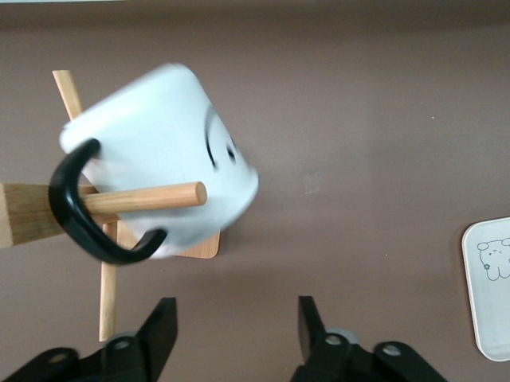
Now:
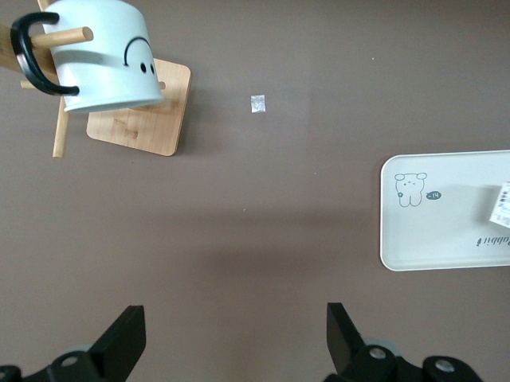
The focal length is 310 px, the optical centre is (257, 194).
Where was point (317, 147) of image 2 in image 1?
[385, 224]
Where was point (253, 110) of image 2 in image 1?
[306, 189]
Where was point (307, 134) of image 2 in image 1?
[372, 210]
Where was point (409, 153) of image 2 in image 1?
[489, 217]
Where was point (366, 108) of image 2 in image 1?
[433, 173]
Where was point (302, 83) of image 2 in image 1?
[358, 153]
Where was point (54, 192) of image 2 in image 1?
[65, 322]
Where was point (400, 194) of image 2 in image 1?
[486, 266]
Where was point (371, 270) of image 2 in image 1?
[469, 364]
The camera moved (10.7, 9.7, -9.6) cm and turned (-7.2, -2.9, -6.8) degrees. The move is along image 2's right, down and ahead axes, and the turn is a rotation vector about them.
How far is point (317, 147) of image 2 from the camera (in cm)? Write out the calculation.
In image 1: (385, 224)
Lens distortion: small
Corrected for the turn = (385, 224) rotated by (7.2, 2.9, 6.8) degrees = (400, 201)
Parallax in x = 400 - 317 = 83 px
Pixels from centre = 400 - 257 = 143 px
Depth = (focal length * move right - pixels from centre * move ahead) / parallax = (310 * 10.7 - 143 * (-9.6)) / 83 = (3317 - (-1372.8)) / 83 = 4689.8 / 83 = 56.5 cm
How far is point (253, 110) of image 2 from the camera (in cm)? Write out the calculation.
In image 1: (306, 189)
Lens distortion: small
Corrected for the turn = (306, 189) rotated by (7.2, 2.9, 6.8) degrees = (325, 157)
Parallax in x = 325 - 253 = 72 px
Pixels from centre = 325 - 257 = 68 px
Depth = (focal length * move right - pixels from centre * move ahead) / parallax = (310 * 10.7 - 68 * (-9.6)) / 72 = (3317 - (-652.8)) / 72 = 3969.8 / 72 = 55.1 cm
